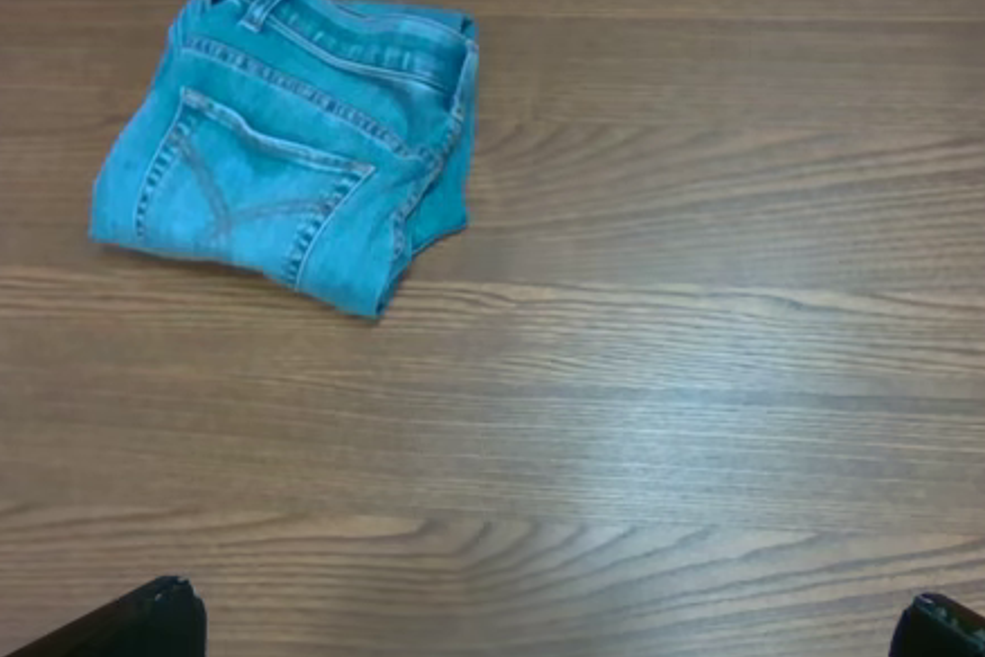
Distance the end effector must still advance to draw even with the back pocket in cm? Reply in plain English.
Depth-wise, along the approach, the back pocket lies in front of the fingers by 39.9 cm.
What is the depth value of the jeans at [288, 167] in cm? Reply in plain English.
The range from the camera to the jeans is 47.4 cm.
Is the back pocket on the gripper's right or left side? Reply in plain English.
Relative to my fingers, the back pocket is on my left.
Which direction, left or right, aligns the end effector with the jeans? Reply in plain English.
From the hand's current position, the jeans are to the left.
